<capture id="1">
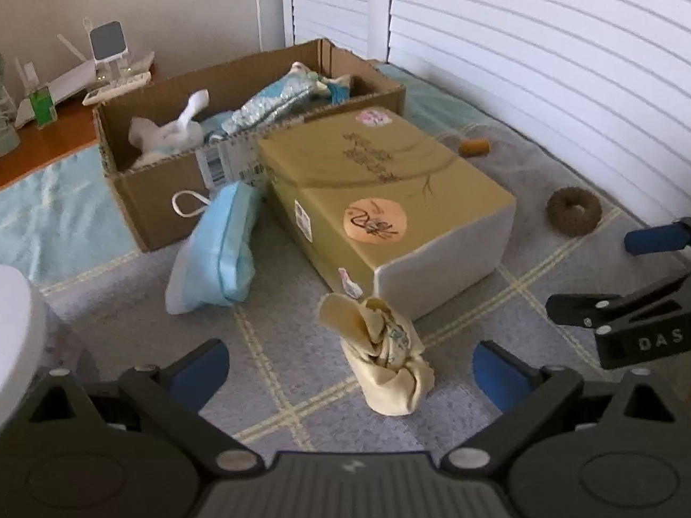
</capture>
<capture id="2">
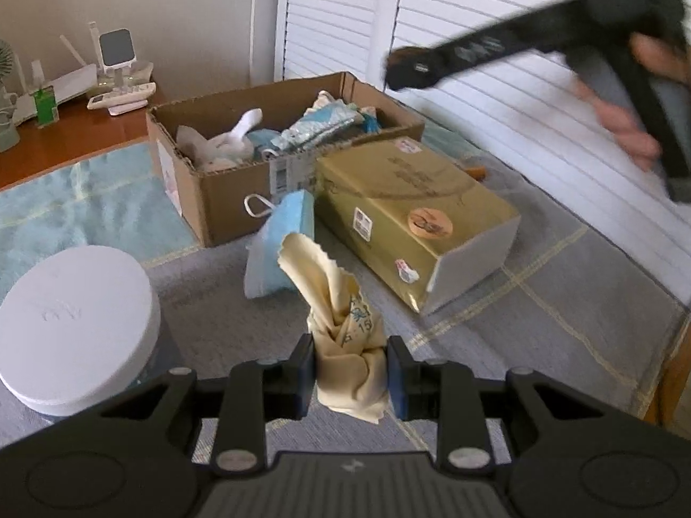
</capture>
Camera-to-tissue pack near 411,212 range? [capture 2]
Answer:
It's about 25.2 centimetres away.
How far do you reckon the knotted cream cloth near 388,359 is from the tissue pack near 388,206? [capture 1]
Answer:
~7.2 centimetres
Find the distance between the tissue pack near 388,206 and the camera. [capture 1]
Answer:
The depth is 18.8 centimetres.
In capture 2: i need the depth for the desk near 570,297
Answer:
Its depth is about 29.2 centimetres.
